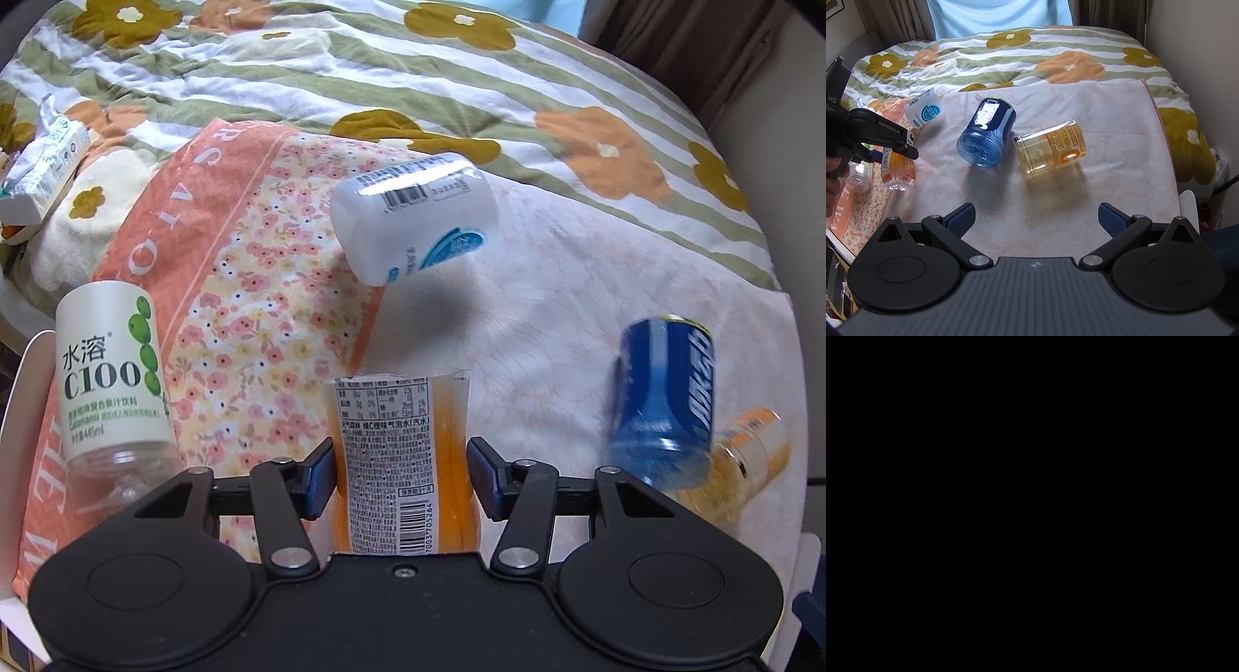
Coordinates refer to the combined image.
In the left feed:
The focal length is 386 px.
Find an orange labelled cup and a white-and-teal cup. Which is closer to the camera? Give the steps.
Orange labelled cup: at (398, 461), depth ≈ 12.2 cm
White-and-teal cup: at (414, 222), depth ≈ 17.6 cm
Compare the depths: 12.2 < 17.6
Closer to the camera: orange labelled cup
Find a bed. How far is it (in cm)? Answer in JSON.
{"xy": [542, 321], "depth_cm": 22.7}
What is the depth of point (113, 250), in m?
0.196
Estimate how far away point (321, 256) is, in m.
0.223
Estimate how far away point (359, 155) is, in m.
0.251
